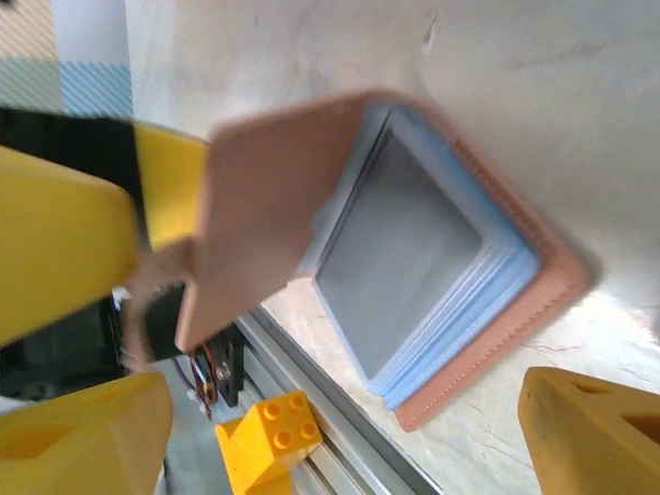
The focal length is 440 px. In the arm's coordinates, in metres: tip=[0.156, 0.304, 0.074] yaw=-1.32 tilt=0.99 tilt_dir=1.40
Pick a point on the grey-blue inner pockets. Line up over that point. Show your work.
Grey-blue inner pockets: at (404, 257)
Going straight down, the gripper lands at: (520, 332)
Gap right in the image: about -0.042 m
Gap up in the image: about 0.019 m
Image right, in the arm's axes = (cos(yaw), sin(yaw)) = (cos(-1.32), sin(-1.32)) = (0.248, -0.969)
Image up, in the arm's axes = (-sin(yaw), cos(yaw)) = (0.969, 0.248)
Move = gap right * image right + gap up * image up = -0.042 * (0.248, -0.969) + 0.019 * (0.969, 0.248) = (0.008, 0.045) m
Goal = tip + move = (0.156, 0.304) + (0.008, 0.045) = (0.164, 0.349) m
Length of the move = sqrt(0.008^2 + 0.045^2) = 0.046 m
Already lined up (within 0.02 m)? 0.046 >= 0.02, so no
